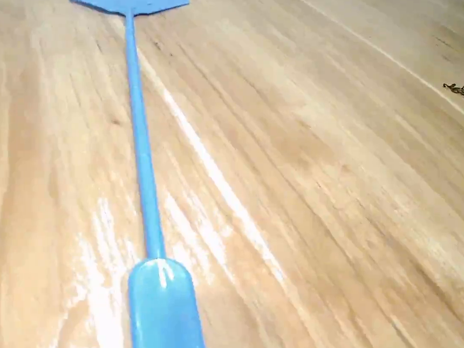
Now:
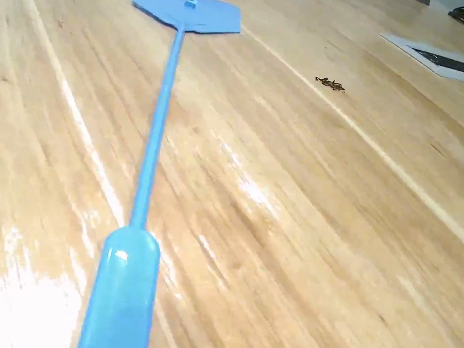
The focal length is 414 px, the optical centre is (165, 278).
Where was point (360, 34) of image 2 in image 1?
[460, 25]
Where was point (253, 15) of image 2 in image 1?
[353, 14]
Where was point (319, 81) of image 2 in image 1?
[448, 89]
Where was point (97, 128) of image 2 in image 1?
[235, 176]
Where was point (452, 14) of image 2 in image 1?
out of view
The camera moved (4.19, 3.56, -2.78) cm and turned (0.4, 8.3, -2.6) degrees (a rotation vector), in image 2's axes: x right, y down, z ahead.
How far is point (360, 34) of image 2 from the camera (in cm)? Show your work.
Match in image 1: (460, 25)
Lens distortion: too large to triangulate
Depth ≈ 49.2 cm
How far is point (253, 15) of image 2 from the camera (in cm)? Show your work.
Match in image 1: (353, 14)
Lens distortion: too large to triangulate
Depth ≈ 42.8 cm
